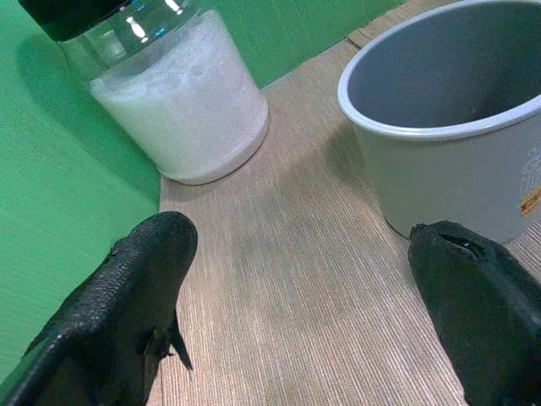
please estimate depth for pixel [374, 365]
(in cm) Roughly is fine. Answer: Around 16 centimeters.
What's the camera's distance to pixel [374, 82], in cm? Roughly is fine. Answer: Around 16 centimeters.
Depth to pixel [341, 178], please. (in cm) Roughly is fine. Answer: Around 23 centimeters.
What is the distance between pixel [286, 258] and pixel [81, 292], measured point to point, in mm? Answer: Around 161 millimeters.
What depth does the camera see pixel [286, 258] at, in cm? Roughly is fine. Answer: Around 22 centimeters.
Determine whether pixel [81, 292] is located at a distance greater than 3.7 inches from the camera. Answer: No.
